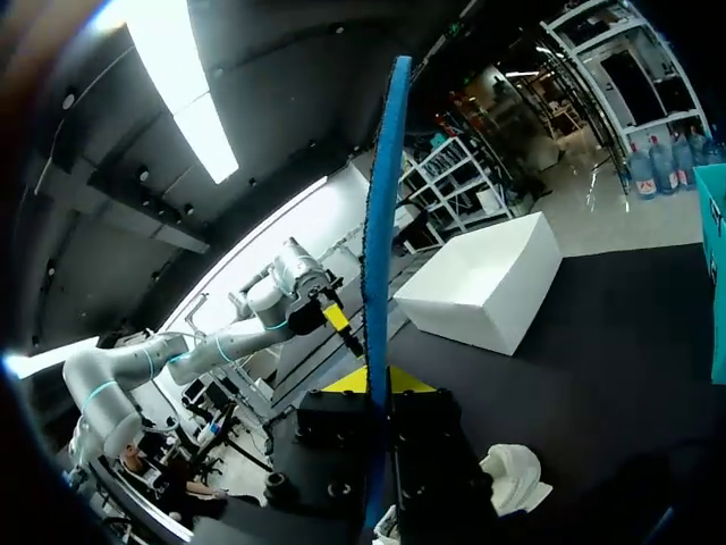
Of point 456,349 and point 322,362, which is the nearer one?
point 456,349

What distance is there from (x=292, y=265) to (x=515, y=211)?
3.224 meters

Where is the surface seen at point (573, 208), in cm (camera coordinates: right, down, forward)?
(215.3, -79.1, 192.0)

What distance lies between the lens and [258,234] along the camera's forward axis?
13.795 ft

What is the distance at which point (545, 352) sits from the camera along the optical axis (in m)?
0.335

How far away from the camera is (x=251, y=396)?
166.6cm

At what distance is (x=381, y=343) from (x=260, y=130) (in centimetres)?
394.7

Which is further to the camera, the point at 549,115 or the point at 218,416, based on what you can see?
the point at 549,115

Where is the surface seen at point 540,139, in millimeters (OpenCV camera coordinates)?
(3258, -2849, 3397)

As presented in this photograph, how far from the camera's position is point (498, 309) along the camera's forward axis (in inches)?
14.57

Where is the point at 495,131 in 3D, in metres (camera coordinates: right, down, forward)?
(1.698, -2.187, 2.723)

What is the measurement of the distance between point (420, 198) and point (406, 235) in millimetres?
1575

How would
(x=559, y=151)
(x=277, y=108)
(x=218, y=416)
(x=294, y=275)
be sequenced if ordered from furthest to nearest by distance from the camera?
(x=559, y=151), (x=277, y=108), (x=218, y=416), (x=294, y=275)

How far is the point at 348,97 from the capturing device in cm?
333.9

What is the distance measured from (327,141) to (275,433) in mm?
5352

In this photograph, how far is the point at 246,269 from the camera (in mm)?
4179

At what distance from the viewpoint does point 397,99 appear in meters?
0.067

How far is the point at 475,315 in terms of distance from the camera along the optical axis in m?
0.393

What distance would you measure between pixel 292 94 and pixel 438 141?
2238 mm

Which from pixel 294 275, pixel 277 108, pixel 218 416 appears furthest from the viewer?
pixel 277 108

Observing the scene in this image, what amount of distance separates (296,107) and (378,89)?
134.5cm

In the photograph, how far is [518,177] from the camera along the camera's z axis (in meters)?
2.788
